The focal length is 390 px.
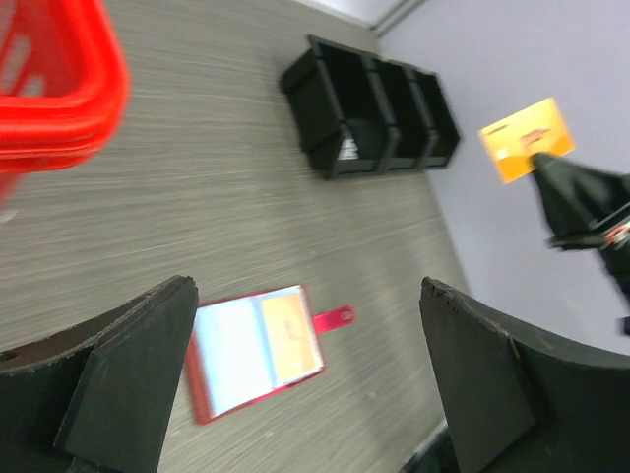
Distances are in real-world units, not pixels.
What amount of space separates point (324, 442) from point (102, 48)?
41.1cm

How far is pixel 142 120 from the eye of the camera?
384 mm

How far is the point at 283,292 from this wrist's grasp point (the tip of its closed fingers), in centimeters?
28.4

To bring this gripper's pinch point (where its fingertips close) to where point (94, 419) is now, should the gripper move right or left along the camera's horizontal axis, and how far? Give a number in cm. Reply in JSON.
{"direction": "left", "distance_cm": 4.3}

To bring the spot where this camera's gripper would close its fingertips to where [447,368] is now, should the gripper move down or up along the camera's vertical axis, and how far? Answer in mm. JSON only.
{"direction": "down", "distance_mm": 22}

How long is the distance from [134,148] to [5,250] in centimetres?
14.2

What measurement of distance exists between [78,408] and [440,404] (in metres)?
0.583

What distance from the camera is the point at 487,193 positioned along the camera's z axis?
2.410 ft

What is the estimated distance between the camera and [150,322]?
10.6 cm

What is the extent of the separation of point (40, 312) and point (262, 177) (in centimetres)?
26.5

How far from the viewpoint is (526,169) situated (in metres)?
0.345

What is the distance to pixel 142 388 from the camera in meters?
0.101

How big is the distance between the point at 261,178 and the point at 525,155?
11.11 inches

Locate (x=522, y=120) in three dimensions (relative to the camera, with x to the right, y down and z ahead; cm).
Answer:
(18.7, -10.7, 34.8)

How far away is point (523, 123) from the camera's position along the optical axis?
1.141 ft

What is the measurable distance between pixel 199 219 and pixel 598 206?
37.1cm

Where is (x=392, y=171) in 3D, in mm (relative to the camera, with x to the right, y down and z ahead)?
(125, -109, 632)

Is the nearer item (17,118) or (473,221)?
(17,118)

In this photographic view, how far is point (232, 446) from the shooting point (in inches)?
13.63

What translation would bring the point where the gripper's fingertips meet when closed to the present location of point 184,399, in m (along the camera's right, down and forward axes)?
(-0.110, 0.120, 0.181)

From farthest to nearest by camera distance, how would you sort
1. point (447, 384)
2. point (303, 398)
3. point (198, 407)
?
point (303, 398)
point (198, 407)
point (447, 384)

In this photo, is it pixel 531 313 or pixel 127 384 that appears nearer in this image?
pixel 127 384

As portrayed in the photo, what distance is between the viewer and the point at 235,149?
1.490 ft

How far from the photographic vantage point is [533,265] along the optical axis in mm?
701

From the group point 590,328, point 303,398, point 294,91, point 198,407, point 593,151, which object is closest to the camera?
point 198,407

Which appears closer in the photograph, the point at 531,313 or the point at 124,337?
the point at 124,337

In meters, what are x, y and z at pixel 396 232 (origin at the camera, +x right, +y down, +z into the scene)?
(0.130, -0.011, 0.627)
